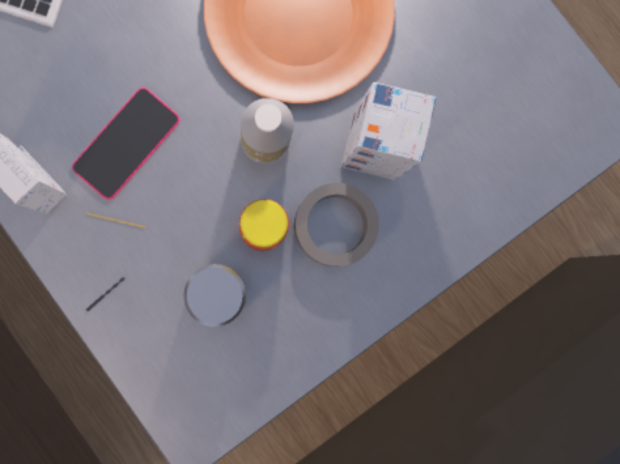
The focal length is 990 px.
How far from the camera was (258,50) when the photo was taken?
4.256ft

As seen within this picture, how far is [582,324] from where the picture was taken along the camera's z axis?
1538 millimetres

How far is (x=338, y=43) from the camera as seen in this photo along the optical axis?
1.305 m

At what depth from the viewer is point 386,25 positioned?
129.2 centimetres

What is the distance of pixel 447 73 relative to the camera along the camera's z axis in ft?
4.319

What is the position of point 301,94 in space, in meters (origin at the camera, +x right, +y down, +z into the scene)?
(-0.011, -0.179, 1.282)

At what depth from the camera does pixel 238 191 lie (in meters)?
1.291

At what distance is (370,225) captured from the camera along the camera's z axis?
4.107 feet

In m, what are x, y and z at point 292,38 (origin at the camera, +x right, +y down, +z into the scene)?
(-0.023, -0.257, 1.301)

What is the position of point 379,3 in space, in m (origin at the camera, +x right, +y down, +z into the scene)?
(0.092, -0.302, 1.297)

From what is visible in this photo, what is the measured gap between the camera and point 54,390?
6.543 feet

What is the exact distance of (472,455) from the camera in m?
1.315
